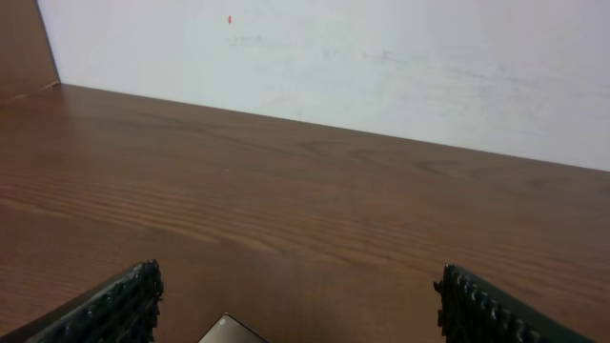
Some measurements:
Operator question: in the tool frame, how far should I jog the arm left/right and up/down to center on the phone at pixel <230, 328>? 60 mm left, 142 mm down.
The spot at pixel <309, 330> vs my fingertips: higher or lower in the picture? Lower.
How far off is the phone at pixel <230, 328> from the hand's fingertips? 179 mm.
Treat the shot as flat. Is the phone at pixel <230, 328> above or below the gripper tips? Below.
